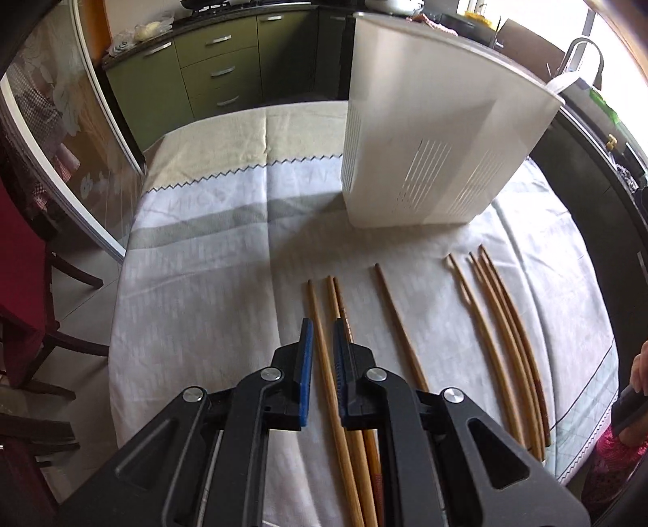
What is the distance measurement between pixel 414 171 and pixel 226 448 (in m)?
0.169

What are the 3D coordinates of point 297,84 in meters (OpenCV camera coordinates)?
(-0.168, -1.255, 1.395)

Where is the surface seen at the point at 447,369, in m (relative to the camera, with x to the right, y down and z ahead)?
(0.094, 0.077, 0.158)

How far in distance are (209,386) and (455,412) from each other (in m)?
0.154

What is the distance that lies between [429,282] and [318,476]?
0.555ft

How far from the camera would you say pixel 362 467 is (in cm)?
12.5

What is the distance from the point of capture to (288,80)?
1324 millimetres

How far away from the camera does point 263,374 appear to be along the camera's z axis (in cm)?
7.9

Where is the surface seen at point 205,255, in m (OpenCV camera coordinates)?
(-0.097, -0.009, 0.191)

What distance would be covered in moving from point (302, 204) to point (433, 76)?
0.510 ft

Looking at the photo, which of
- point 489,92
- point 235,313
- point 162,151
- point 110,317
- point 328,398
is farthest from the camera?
point 110,317

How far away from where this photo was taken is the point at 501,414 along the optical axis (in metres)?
0.139

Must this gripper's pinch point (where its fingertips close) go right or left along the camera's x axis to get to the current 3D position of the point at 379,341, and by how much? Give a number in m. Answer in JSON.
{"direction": "right", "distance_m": 0.041}

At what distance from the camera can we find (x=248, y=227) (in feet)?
0.670

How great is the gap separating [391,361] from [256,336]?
96 mm

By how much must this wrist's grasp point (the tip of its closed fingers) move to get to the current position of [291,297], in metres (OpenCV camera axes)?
(-0.022, -0.012, 0.049)

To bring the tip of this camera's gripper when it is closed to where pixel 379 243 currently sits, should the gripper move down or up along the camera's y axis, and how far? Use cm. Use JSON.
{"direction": "up", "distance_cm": 5.3}

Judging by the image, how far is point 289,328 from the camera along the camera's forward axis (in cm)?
16.9

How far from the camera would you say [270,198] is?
0.718 ft

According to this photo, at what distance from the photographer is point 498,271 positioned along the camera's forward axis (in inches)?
7.72

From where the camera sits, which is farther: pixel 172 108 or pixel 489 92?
pixel 172 108

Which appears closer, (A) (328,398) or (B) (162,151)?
(A) (328,398)

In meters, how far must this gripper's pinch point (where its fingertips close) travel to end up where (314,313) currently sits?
0.044

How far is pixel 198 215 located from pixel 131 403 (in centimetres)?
17.8

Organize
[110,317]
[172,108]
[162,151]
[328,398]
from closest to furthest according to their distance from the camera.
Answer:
[328,398], [162,151], [110,317], [172,108]

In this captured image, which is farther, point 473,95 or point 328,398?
point 328,398

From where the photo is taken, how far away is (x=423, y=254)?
0.656 feet
